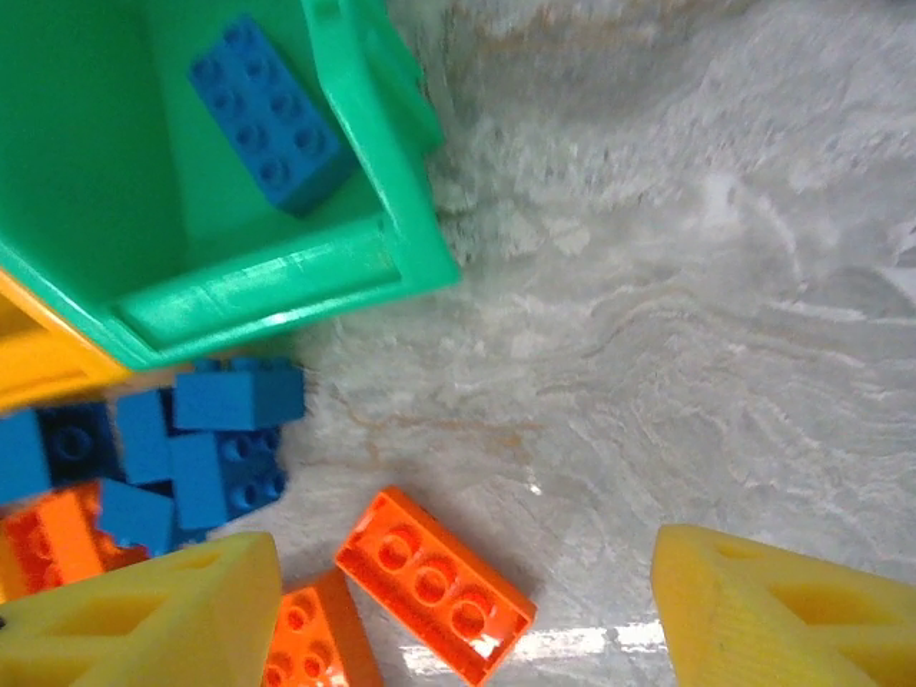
The orange-red lego at (402, 557) and the green container at (138, 228) differ in distance from the gripper's fingertips, and the closer object is the orange-red lego.
Horizontally, the yellow container at (49, 364) falls on this side of the gripper in the photo: left
Along the image's vertical axis, the green container at (138, 228) is displaced from the yellow container at (49, 364) in this direction: up.
